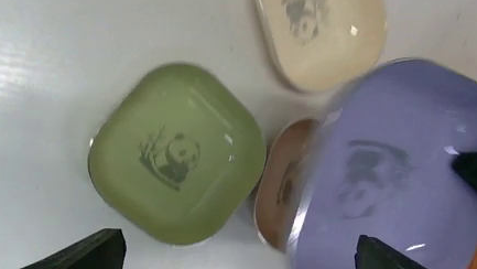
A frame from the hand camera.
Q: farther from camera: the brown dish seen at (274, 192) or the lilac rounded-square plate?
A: The brown dish
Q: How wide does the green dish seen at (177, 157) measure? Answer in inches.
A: 5.6 in
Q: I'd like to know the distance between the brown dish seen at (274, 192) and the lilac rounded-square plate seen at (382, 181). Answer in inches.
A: 8.0 in
